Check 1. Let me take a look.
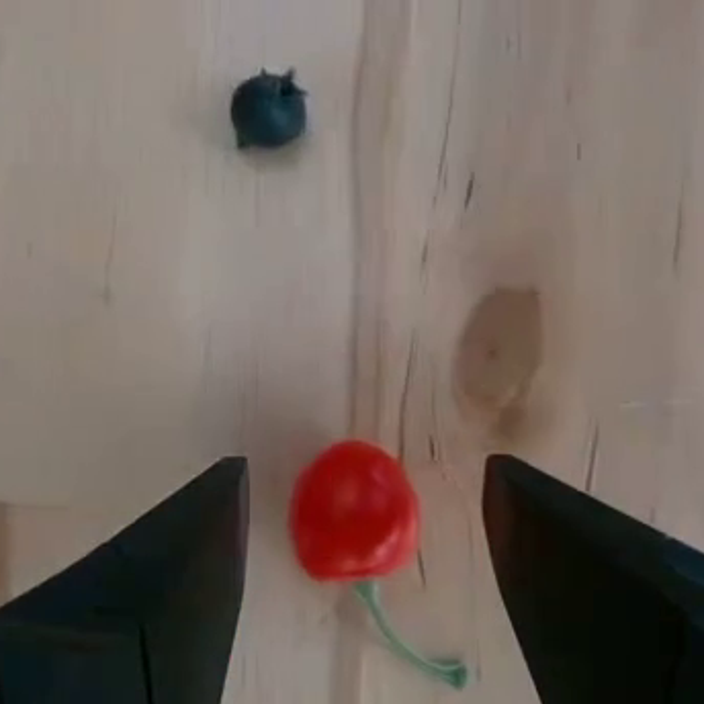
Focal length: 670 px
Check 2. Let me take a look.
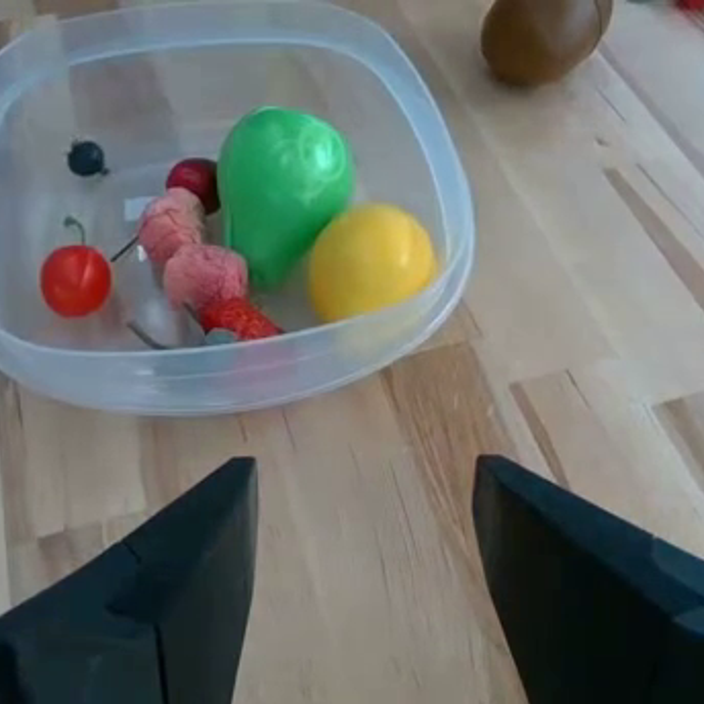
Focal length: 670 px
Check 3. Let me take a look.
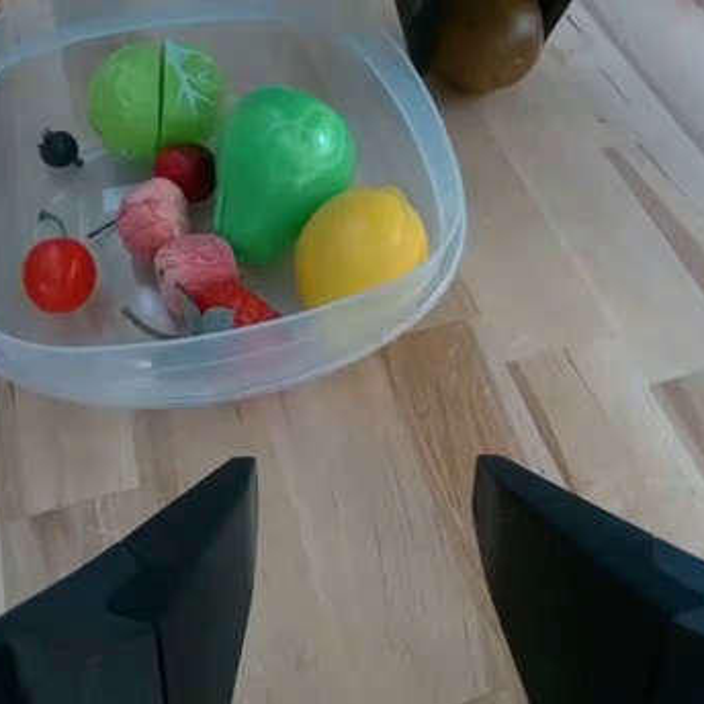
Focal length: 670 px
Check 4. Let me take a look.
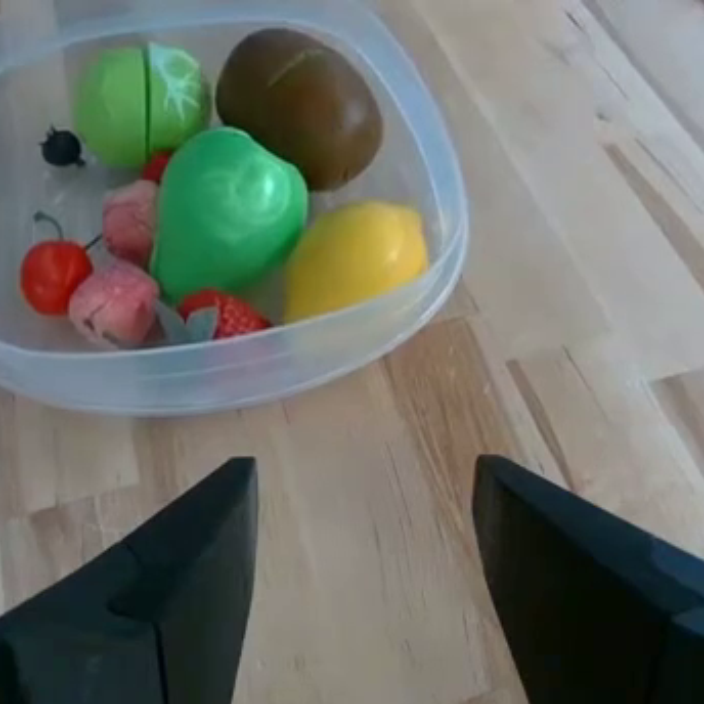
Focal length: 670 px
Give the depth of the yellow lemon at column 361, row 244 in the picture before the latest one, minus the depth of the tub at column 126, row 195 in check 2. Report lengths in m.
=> -0.062 metres
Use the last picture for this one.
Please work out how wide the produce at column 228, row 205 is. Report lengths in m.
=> 0.048 metres
